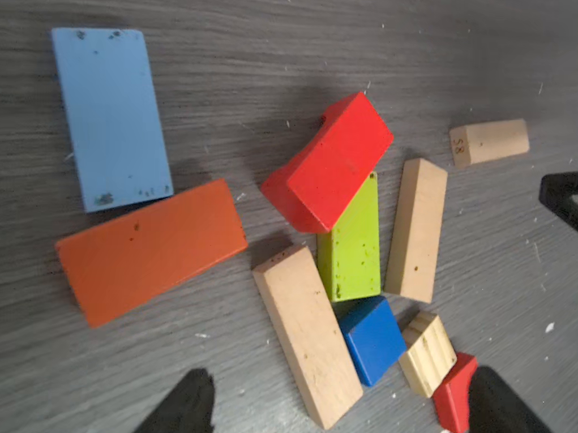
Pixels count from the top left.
<question>If the camera focused exactly on the orange plank at <151, 250>, would the tan cube at <427, 353> be blurred because it lies behind the focus or in front of the focus?</question>
<answer>behind the focus</answer>
<question>If the gripper closed right now aiming at the orange plank at <151, 250>, on which side of the orange plank at <151, 250>, from the camera's view, would the gripper close, right or left?</question>
<answer>right</answer>
<question>If the next step is backing off from the red cube at <455, 394>, which way, right or left in the camera image, should the gripper head?</question>
<answer>left</answer>
<question>Which is horizontally closer to the right edge of the image, the red block at <329, 162> or the red cube at <455, 394>?</question>
<answer>the red cube</answer>
<question>In photo terms, if a rope tied to the light blue plank at <112, 118> is pulled rightwards, does the light blue plank at <112, 118> move away from the centre or toward the centre?</question>
<answer>toward the centre</answer>
<question>Which way should a virtual pan shift the view, right or left, so that the orange plank at <151, 250> drifts toward the edge?</question>
<answer>right</answer>
